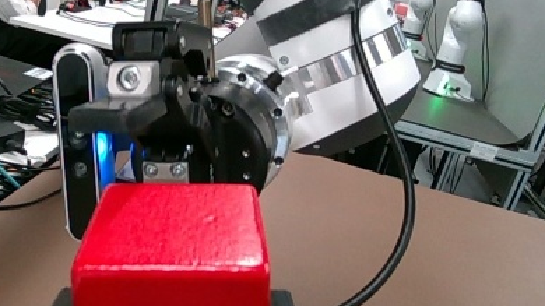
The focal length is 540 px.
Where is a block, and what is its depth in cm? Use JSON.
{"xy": [169, 296], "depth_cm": 13.3}
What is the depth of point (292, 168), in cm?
121.3
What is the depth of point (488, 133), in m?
2.069
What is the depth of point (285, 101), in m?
0.360
